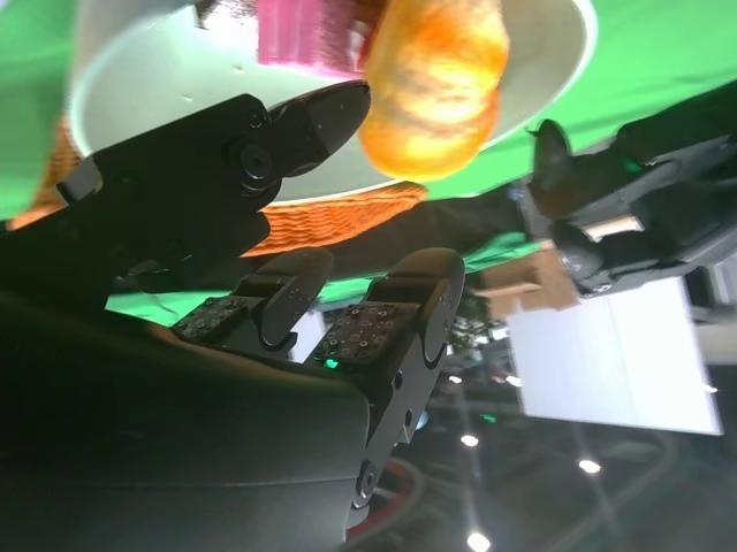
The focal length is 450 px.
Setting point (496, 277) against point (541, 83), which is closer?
point (541, 83)

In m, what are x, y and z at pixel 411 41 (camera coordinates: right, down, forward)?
(0.013, -0.078, 0.150)

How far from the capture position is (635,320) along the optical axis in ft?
6.587

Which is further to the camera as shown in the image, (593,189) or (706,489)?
(706,489)

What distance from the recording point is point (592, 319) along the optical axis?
218.1 cm

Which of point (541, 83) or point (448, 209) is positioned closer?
point (541, 83)

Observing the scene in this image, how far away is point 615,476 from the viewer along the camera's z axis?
11.393 feet

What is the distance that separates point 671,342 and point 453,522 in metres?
2.427

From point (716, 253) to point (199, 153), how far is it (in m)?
0.284

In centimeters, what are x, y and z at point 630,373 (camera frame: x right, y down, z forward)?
(118.9, 45.6, 205.3)

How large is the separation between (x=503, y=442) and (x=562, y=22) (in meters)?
4.752

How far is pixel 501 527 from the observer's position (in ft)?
10.893

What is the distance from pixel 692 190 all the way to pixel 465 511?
3939mm

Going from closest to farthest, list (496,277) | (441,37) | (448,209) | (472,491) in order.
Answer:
(441,37) < (448,209) < (496,277) < (472,491)

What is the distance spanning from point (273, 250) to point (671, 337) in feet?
6.539

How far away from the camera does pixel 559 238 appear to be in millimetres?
236

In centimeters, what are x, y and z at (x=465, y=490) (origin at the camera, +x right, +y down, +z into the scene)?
(81.1, 189.0, 389.7)

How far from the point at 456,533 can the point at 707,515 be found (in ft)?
5.492

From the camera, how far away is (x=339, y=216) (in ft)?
1.554

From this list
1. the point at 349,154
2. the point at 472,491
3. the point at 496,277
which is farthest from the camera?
the point at 472,491

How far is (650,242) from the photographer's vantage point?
261 mm

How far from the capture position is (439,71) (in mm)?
151

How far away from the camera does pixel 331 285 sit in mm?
1004
